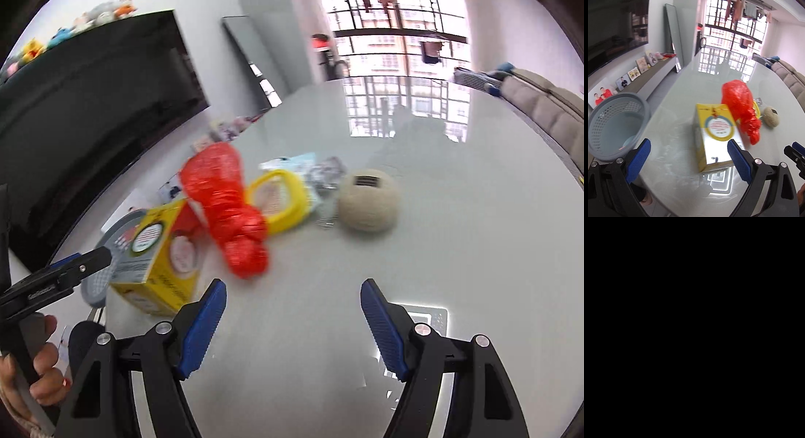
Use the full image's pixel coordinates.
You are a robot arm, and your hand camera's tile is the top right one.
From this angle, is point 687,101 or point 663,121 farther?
point 687,101

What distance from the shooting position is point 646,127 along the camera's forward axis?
217mm

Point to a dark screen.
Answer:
(597, 33)

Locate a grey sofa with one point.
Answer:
(802,87)

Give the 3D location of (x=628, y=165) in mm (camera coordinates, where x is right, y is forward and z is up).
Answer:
(-51, 56, -43)

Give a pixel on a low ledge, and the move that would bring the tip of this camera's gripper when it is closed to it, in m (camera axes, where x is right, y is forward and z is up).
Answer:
[649,75], offset (-0.551, 0.965, 0.447)

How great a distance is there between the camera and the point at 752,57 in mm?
2413

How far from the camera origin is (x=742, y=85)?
0.678 ft

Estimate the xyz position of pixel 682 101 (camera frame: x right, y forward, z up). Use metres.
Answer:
(-0.040, 0.296, 0.022)

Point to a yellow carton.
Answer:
(715, 133)

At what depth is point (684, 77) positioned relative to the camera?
39.5cm

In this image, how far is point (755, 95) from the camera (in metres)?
0.389

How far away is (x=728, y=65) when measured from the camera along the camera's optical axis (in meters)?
0.593

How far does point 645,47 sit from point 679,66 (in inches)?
38.45

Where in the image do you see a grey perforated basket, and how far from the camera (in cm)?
(617,123), 35.8 cm

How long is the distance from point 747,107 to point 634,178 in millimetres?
219

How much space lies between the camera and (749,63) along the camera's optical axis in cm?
79.4

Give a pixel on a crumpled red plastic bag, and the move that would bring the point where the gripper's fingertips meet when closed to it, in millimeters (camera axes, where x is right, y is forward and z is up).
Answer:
[740, 107], offset (101, 68, 42)

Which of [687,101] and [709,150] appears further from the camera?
[687,101]

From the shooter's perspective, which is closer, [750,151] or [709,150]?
[709,150]

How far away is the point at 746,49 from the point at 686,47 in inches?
97.15

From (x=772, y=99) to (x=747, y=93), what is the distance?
335 millimetres

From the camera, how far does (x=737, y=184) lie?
5.88 inches
